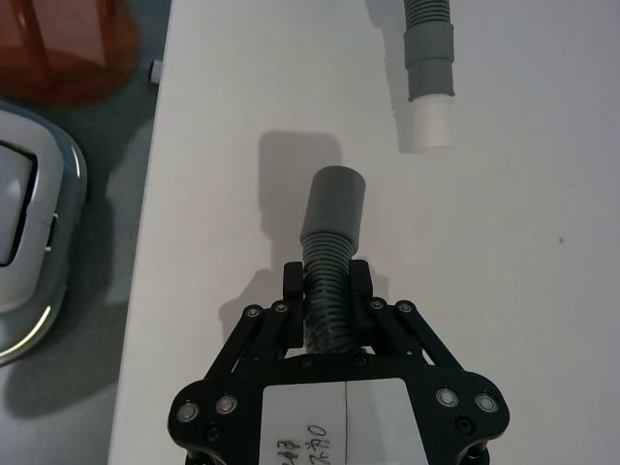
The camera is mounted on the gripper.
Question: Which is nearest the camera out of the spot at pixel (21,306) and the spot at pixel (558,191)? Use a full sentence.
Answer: Comparing the spot at pixel (21,306) with the spot at pixel (558,191), the nearer to the camera is the spot at pixel (558,191).

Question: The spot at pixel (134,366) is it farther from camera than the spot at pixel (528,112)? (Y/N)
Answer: N.

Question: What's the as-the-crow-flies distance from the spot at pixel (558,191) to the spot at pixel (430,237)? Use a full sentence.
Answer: A string stretched from the spot at pixel (558,191) to the spot at pixel (430,237) would measure 0.116 metres.

